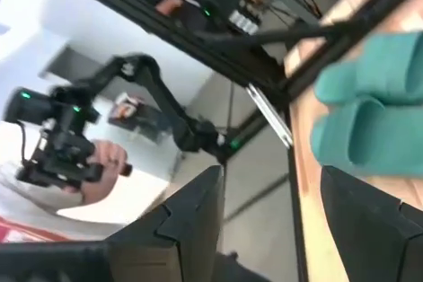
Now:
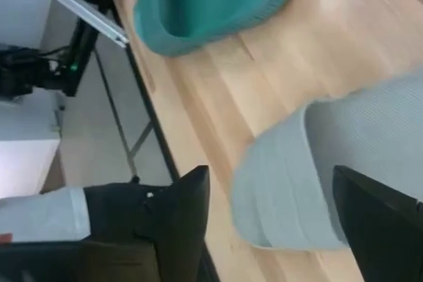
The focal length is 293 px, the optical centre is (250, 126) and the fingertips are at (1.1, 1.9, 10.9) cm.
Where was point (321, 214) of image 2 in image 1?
out of view
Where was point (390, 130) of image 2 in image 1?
out of view
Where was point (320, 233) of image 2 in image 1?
out of view
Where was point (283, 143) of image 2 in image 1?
out of view
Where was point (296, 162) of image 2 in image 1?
out of view
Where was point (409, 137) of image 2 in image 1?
out of view
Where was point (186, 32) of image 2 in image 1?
[360, 162]
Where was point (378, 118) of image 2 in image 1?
out of view
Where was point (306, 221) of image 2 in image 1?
out of view
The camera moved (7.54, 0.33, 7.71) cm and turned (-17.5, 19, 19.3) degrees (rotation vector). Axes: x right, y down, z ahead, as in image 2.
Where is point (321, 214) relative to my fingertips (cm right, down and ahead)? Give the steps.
In image 1: out of view, so can't triangulate
Estimated depth: about 17.5 cm
Right of the camera = (x - centre x) * depth / focal length = (321 - 250) * 17.5 / 293 = 4.2 cm
Down from the camera = (y - centre y) * depth / focal length = (214 - 126) * 17.5 / 293 = 5.3 cm
Offset = (right, down, depth) - fingertips = (4.2, 5.3, 17.5) - (1.1, 1.9, 10.9) = (3.1, 3.4, 6.6) cm
Between the fingers? no
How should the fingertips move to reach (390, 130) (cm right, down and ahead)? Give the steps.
In image 1: out of view, so can't triangulate
Estimated depth: about 18.8 cm
Right of the camera = (x - centre x) * depth / focal length = (390 - 250) * 18.8 / 293 = 9.0 cm
Down from the camera = (y - centre y) * depth / focal length = (130 - 126) * 18.8 / 293 = 0.3 cm
Offset = (right, down, depth) - fingertips = (9.0, 0.3, 18.8) - (1.1, 1.9, 10.9) = (7.9, -1.6, 7.9) cm
Between the fingers? no
